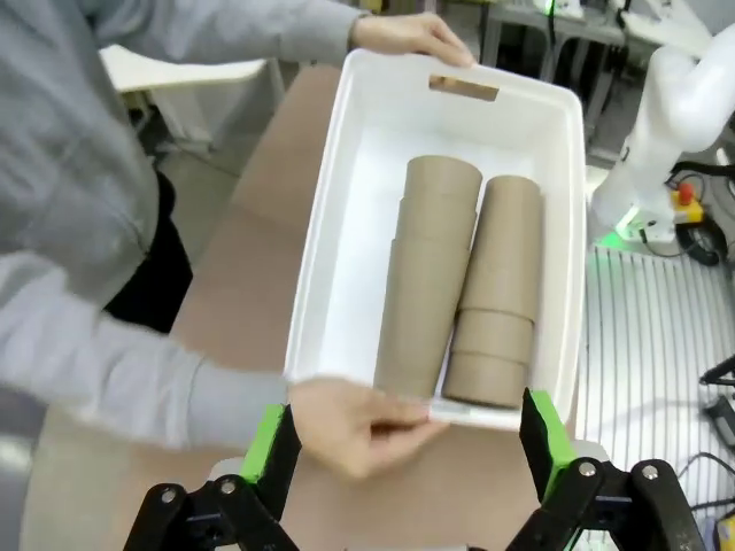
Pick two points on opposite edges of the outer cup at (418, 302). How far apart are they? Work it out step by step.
Real size ≈ 14.1 cm
Edge pixels: (398, 394), (432, 241)
Size in the image = √((432 − 398)² + (394 − 241)²) = 157 px
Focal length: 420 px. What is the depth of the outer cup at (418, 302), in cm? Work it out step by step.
Distance from the camera = focal length × real size ÷ size in the image = 420 × 14.1 ÷ 157 = 37.7 cm
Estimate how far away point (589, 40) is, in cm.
158.4
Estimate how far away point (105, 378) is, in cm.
30.5
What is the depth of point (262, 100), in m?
2.323
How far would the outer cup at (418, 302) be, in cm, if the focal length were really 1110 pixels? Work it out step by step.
Distance from the camera = focal length × real size ÷ size in the image = 1110 × 14.1 ÷ 157 = 99.7 cm
